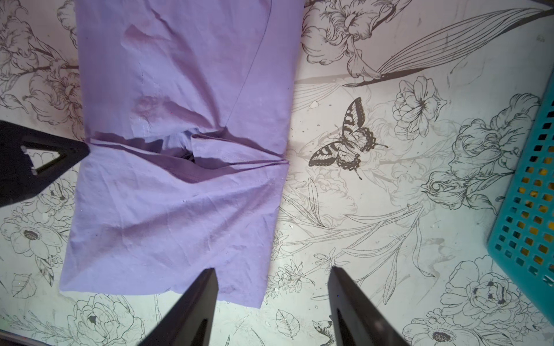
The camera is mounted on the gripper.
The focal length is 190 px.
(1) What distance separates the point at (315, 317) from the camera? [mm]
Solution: About 277 mm
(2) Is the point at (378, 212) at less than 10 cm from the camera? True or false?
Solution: False
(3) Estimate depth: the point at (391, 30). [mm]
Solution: About 209 mm
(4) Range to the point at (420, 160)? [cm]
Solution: About 22.9 cm
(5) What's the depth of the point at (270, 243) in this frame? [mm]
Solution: About 248 mm
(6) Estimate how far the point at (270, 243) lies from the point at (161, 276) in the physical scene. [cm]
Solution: About 14.2 cm
